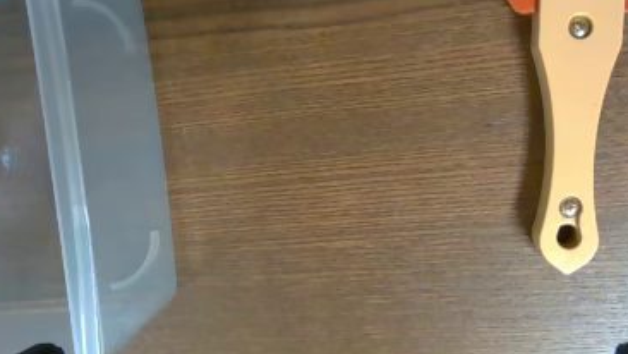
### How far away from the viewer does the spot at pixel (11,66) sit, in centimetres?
About 29.2 centimetres.

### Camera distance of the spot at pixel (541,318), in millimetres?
About 258 millimetres.

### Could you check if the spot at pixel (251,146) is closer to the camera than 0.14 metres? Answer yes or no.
No.

